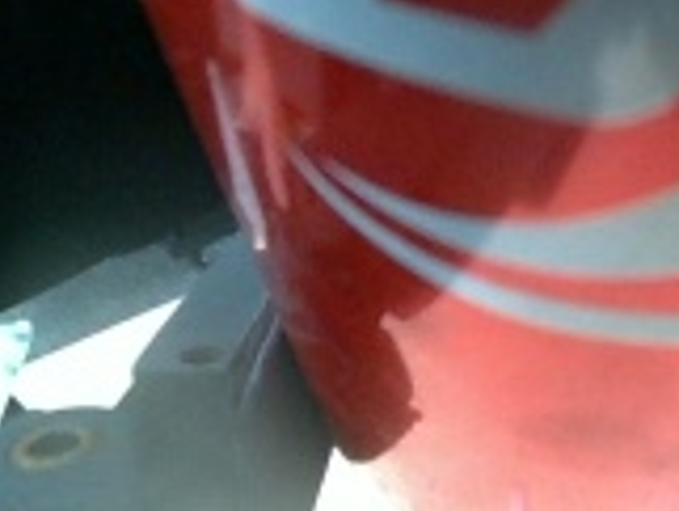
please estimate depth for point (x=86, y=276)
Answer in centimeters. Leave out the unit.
159.4
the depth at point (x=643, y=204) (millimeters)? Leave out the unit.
43
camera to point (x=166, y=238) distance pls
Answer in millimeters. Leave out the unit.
1588
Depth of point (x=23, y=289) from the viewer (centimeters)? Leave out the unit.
147.1
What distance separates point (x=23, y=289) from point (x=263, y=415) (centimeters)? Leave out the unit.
146.0
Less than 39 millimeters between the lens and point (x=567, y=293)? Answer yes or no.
No
